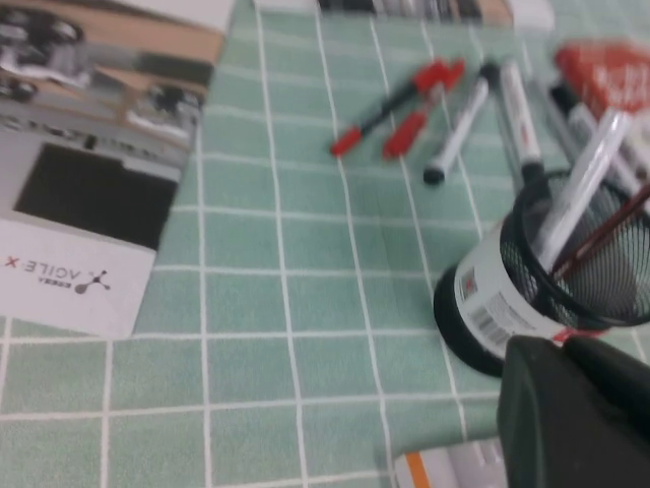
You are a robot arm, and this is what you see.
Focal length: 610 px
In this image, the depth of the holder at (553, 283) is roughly 28.9 centimetres.
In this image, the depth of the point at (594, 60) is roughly 53.6 centimetres.
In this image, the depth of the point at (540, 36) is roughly 55.9 centimetres.
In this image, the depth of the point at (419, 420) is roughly 34.3 centimetres.
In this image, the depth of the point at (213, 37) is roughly 44.0 centimetres.
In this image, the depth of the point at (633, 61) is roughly 55.0 centimetres.
